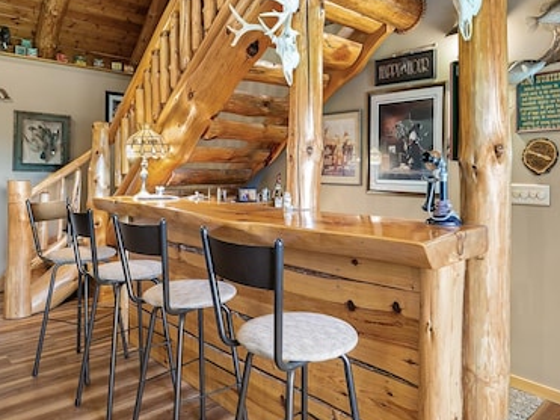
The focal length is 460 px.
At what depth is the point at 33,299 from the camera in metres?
4.27

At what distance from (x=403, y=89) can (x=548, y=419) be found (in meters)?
2.31

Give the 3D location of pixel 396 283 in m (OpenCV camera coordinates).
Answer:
(0.43, 0.26, 1.69)

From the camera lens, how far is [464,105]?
5.96ft

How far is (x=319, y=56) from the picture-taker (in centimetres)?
256

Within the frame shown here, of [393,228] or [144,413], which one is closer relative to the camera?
[393,228]

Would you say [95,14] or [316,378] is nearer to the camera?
[316,378]

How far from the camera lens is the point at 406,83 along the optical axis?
3430 millimetres

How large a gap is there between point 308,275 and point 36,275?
3628 mm

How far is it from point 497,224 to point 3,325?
3903 mm

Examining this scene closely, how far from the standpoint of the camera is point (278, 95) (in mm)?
3993

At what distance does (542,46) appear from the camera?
2622 millimetres

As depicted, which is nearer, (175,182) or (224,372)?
(224,372)

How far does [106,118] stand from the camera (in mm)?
5511

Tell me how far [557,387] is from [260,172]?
3188 millimetres

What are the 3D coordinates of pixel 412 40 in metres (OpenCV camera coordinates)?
(1.01, -1.28, 3.34)

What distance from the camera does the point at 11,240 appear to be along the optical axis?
162 inches

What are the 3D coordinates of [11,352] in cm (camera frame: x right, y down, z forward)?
(-188, 99, 337)

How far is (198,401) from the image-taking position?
2709 mm

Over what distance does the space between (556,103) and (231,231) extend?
206 centimetres

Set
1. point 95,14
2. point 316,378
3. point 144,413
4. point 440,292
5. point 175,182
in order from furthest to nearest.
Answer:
point 95,14, point 175,182, point 144,413, point 316,378, point 440,292

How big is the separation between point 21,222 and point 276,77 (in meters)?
2.58

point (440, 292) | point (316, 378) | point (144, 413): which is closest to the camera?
point (440, 292)
